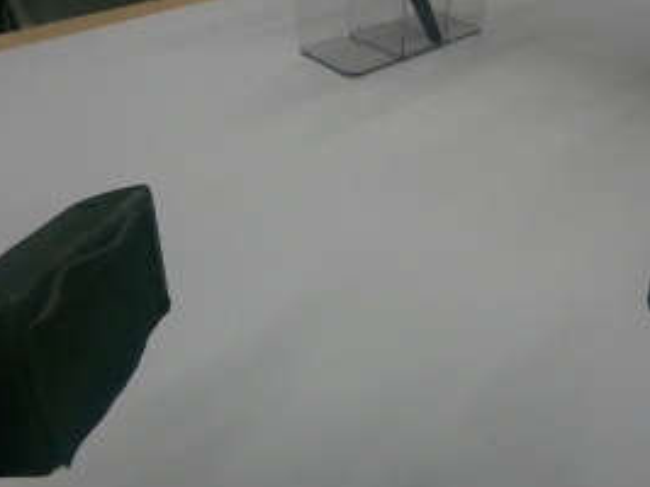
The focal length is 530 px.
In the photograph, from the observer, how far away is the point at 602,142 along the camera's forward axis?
0.26m

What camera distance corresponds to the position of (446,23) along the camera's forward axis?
357 millimetres

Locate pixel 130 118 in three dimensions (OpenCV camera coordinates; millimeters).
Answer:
(-108, -70, 303)

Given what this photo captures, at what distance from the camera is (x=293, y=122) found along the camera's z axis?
0.955 ft

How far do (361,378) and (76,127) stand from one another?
0.22 metres

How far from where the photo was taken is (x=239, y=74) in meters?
0.34

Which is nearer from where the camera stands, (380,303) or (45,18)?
(380,303)

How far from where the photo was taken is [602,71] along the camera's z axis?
0.33 m

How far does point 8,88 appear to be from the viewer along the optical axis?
33.7 centimetres

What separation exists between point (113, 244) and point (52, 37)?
39.9 cm

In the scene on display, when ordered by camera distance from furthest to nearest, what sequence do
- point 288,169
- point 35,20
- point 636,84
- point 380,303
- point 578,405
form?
point 35,20, point 636,84, point 288,169, point 380,303, point 578,405

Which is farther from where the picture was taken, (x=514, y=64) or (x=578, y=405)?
(x=514, y=64)

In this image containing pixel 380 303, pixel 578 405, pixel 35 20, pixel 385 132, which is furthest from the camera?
pixel 35 20

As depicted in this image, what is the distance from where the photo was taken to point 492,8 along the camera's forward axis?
16.77 inches

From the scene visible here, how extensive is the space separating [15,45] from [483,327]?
1.289 ft

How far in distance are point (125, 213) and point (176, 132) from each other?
8.51 inches

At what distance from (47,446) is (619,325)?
173mm

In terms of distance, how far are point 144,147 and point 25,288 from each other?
227 mm

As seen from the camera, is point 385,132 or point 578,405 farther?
point 385,132

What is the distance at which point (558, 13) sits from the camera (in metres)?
0.41

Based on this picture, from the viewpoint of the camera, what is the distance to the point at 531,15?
411 millimetres

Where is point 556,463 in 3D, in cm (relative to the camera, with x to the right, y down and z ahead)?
(6.4, 6.1, 14.1)

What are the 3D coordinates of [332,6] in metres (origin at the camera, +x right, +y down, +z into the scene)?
(0.005, -0.145, 0.319)
